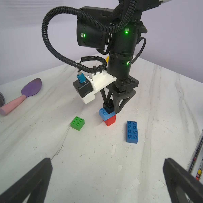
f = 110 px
Lateral offset, tool tip to the green brick at (77, 123) in centimetres? Count right as positive. -10.3
Still short of the green brick at (77, 123) after the jaws advance 58 cm straight ahead? Reply YES or NO. NO
Range to the light blue brick at (104, 113) in centimetres? 34.7
